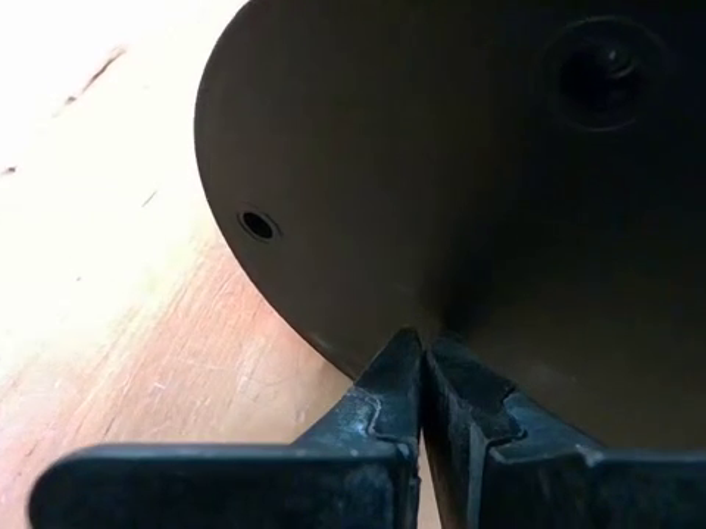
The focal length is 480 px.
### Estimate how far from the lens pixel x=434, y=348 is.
About 9.1 centimeters

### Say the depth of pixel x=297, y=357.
About 16.6 centimeters

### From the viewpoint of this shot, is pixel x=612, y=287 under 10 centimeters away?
Yes

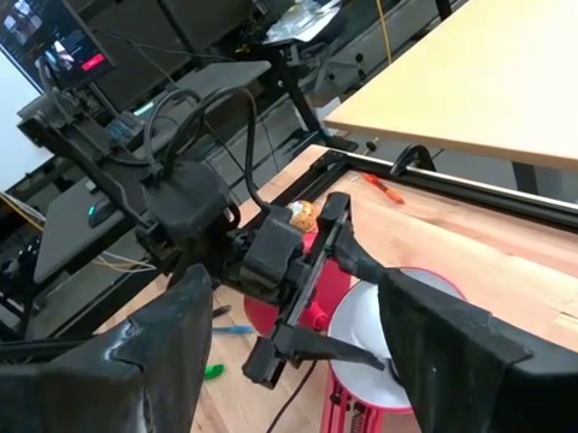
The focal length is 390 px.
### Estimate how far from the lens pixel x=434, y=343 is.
About 7.9 centimeters

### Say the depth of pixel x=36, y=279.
About 87.3 centimeters

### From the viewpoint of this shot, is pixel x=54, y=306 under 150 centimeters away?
No

